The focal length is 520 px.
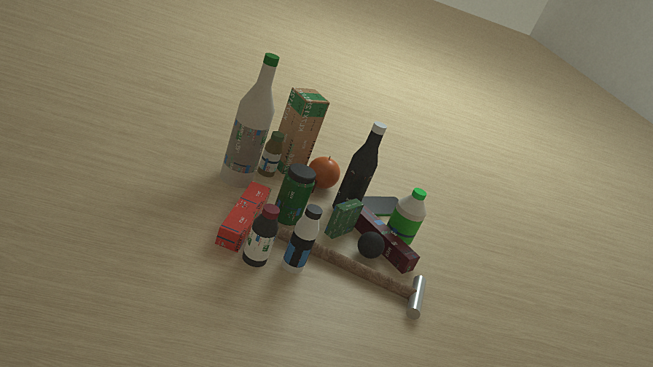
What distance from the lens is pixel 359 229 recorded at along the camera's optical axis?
1.173m

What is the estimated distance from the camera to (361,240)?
1.078 m

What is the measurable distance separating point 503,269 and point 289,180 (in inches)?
22.83

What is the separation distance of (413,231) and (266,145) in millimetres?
391

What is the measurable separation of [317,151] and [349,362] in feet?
2.359

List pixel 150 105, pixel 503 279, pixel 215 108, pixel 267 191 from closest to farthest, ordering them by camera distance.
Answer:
pixel 267 191, pixel 503 279, pixel 150 105, pixel 215 108

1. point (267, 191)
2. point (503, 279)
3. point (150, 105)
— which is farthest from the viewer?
point (150, 105)

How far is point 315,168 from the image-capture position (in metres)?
1.243

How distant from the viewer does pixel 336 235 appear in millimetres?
1119

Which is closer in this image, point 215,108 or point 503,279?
point 503,279

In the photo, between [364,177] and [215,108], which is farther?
[215,108]

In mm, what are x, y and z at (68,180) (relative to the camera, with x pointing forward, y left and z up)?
(987, 490, 6)

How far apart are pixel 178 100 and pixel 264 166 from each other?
38.0 cm

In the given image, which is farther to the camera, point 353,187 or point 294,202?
point 353,187

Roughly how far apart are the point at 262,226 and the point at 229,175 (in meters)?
0.268

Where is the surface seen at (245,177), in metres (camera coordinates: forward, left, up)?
(1.153, 0.179, 0.014)

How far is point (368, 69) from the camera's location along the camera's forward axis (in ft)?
7.621

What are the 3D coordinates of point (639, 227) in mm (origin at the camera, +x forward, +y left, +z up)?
(1796, -1082, -152)

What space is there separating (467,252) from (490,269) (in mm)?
67

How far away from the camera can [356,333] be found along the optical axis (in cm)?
90.1

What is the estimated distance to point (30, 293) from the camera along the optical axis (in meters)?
0.747

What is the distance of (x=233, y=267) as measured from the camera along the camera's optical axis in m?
0.937

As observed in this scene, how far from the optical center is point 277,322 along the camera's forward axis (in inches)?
33.84
